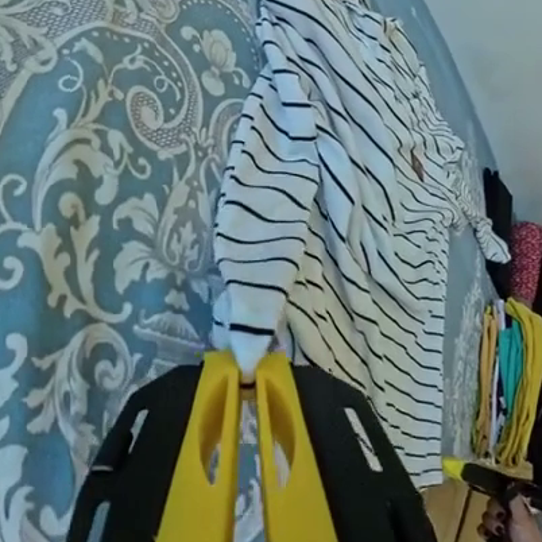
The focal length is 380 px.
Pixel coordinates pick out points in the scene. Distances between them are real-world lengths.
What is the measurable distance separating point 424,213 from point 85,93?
509 mm

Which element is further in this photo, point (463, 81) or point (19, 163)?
point (463, 81)

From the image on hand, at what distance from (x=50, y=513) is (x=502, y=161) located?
66.57 inches

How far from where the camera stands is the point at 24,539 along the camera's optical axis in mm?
126

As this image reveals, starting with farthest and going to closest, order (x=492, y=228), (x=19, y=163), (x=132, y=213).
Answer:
(x=492, y=228)
(x=132, y=213)
(x=19, y=163)

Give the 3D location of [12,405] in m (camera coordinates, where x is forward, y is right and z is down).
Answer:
(0.139, -0.118, 0.054)

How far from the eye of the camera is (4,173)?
154mm

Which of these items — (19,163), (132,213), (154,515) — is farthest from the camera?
(132,213)

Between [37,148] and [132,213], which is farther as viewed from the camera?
[132,213]

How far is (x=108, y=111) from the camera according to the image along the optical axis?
0.200 meters

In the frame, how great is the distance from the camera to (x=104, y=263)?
192 mm

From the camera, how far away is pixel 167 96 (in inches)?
9.30

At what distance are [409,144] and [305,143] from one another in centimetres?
31.9

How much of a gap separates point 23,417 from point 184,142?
0.619 feet

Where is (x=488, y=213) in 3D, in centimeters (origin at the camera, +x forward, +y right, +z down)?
(106.7, 65.4, -20.3)

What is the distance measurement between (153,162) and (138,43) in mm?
85

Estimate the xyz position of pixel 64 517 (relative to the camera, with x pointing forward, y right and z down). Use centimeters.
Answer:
(14.4, -10.5, 11.8)

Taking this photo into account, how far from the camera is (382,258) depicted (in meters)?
0.396

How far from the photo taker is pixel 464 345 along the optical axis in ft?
2.477

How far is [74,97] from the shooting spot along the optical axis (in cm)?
18.4

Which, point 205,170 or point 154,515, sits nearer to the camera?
point 154,515

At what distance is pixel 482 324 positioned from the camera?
92.1 cm

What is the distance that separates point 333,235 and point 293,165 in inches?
2.86
